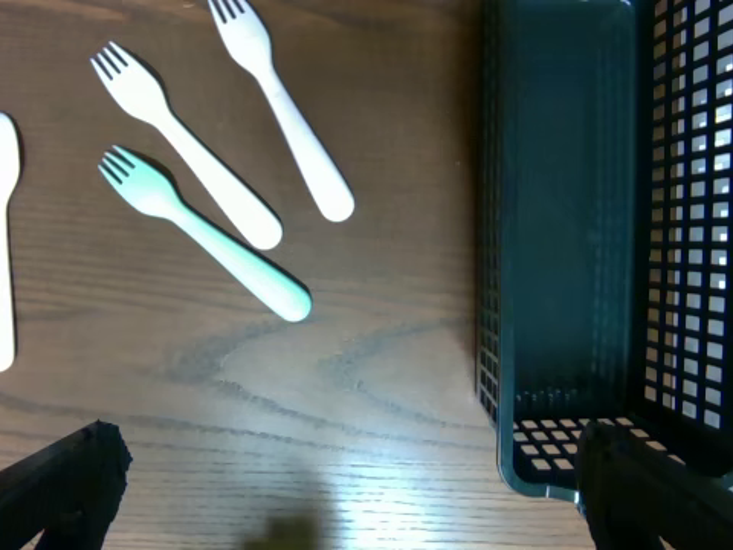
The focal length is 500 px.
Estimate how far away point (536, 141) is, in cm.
31.3
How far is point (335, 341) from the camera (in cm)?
31.9
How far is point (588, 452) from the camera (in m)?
0.091
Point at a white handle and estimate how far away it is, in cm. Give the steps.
Position in the image: (248, 213)
Edges: (157, 123), (277, 243)
Span in pixels = √((277 - 157)² + (243 - 123)²) = 170 px
Real span ≈ 10.5 cm
Depth = focal length × real span / span in pixels = 500 × 10.5 / 170 = 30.9 cm
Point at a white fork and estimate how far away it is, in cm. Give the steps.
Position in the image: (133, 86)
Edges: (99, 52), (278, 240)
Span in pixels = √((278 - 99)² + (240 - 52)²) = 260 px
Real span ≈ 15.9 cm
Depth = focal length × real span / span in pixels = 500 × 15.9 / 260 = 30.6 cm
